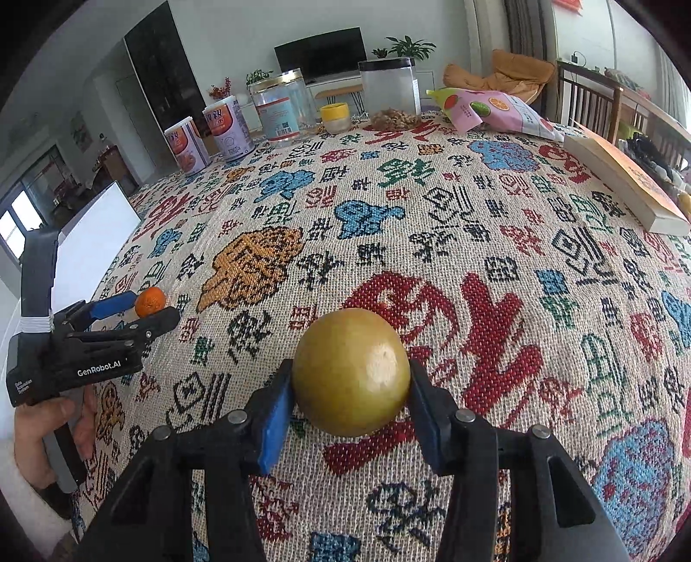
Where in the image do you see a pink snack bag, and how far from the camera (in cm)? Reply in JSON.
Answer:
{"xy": [496, 110], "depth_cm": 25.9}

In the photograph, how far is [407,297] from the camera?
0.155 metres

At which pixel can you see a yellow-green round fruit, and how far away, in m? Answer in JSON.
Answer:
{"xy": [350, 372], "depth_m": 0.095}

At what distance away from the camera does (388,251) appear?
0.176 meters

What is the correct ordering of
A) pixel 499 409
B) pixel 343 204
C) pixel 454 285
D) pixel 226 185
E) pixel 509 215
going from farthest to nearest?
1. pixel 226 185
2. pixel 343 204
3. pixel 509 215
4. pixel 454 285
5. pixel 499 409

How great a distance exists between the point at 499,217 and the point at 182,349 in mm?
266

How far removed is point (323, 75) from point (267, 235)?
2774mm

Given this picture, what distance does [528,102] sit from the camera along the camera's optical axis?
41.07 inches

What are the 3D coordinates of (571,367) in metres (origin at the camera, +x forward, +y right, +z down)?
(0.103, 0.120, 0.038)

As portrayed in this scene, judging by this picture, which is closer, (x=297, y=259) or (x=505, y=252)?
(x=505, y=252)

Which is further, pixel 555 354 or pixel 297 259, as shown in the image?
pixel 297 259

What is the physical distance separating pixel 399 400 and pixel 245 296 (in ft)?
0.443

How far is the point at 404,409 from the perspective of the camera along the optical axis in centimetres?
11.7

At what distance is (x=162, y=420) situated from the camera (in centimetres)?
13.2

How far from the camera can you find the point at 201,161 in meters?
0.420

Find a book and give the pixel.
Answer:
(626,181)

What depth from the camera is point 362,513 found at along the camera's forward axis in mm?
89

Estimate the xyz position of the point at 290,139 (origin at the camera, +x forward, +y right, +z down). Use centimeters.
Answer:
(36.8, -9.5, -25.4)

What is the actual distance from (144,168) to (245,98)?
6.996 feet

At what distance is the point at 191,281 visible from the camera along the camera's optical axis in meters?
0.209
